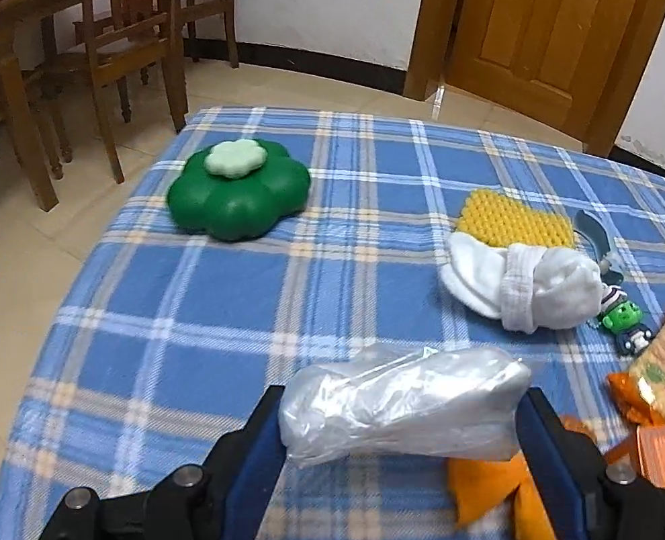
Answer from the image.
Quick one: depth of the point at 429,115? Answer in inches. About 66.9 inches.
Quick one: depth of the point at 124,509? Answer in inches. About 2.7 inches.
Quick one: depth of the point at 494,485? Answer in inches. About 5.3 inches.
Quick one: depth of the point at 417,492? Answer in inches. About 5.9 inches.
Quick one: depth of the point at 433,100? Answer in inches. About 71.7 inches.
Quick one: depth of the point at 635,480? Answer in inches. About 2.3 inches.
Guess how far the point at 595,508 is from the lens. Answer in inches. About 2.2 inches.
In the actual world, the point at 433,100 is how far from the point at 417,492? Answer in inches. The distance is about 76.7 inches.
